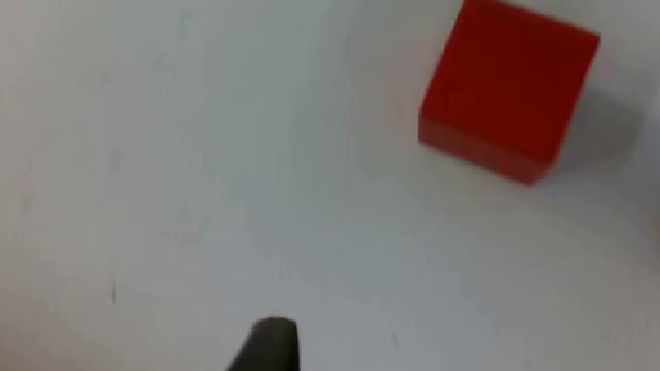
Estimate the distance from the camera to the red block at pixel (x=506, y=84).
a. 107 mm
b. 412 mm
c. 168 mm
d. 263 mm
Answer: d. 263 mm
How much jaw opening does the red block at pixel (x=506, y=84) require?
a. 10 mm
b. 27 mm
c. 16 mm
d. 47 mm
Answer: d. 47 mm
